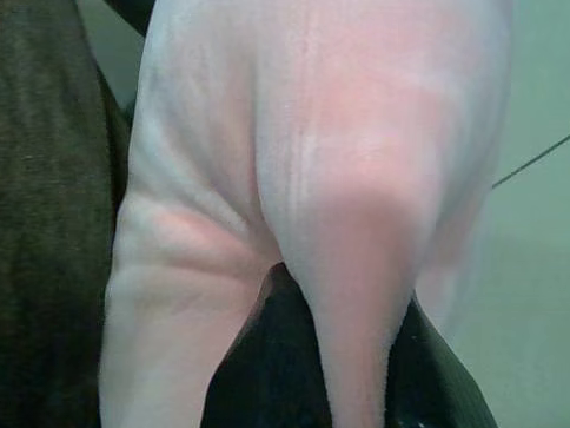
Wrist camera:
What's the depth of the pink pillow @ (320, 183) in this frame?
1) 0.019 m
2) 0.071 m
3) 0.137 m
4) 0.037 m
2

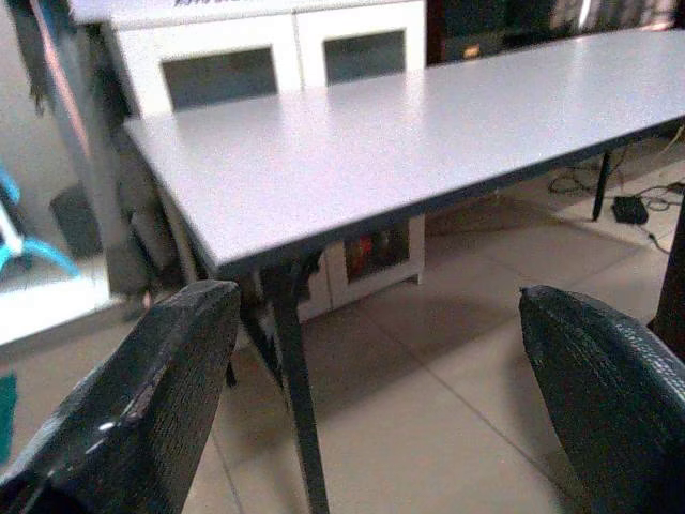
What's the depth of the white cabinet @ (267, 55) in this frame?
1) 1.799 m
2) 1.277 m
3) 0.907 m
3

